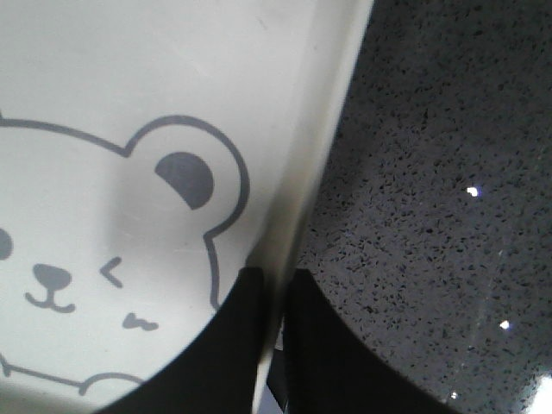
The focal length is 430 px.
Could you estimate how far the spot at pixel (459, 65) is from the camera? About 203 millimeters from the camera.
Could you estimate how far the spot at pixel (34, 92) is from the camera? About 122 millimeters from the camera.
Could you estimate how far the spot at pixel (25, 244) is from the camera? About 133 millimeters from the camera.
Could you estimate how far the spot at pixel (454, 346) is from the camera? About 220 millimeters from the camera.
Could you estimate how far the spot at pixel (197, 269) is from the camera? About 132 millimeters from the camera.
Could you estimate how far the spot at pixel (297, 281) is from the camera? About 106 millimeters from the camera.
